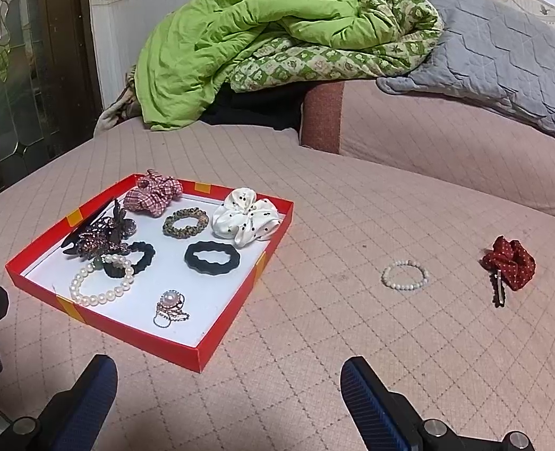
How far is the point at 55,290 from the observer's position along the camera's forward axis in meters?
0.29

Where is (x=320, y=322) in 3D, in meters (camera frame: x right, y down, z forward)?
(0.042, 0.090, 0.298)

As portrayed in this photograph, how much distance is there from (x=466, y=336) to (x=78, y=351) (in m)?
0.39

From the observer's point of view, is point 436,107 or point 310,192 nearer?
point 310,192

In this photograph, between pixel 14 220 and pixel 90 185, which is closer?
pixel 14 220

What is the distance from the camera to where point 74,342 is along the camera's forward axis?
9.50 inches

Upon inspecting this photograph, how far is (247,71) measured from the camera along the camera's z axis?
30.48 inches

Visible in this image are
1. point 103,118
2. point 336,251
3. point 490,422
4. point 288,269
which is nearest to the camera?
point 490,422

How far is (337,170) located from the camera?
0.63 m

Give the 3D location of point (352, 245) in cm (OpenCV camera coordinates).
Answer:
(9.8, 2.4, 41.4)

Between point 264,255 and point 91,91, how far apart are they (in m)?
1.19

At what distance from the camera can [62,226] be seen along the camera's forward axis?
363mm

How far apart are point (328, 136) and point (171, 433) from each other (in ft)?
2.29

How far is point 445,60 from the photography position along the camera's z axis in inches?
23.97

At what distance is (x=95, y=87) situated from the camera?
108.5 centimetres

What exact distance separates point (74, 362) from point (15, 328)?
9.6 cm

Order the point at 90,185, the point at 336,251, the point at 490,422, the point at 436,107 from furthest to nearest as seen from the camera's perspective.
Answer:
the point at 436,107 > the point at 90,185 > the point at 336,251 > the point at 490,422

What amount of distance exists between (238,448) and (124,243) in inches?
10.27

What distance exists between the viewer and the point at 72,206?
1.503 feet

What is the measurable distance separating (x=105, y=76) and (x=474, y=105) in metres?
1.28

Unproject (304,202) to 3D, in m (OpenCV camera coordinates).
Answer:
(0.041, -0.035, 0.501)

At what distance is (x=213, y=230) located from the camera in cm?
40.6

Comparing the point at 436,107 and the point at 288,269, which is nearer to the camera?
the point at 288,269
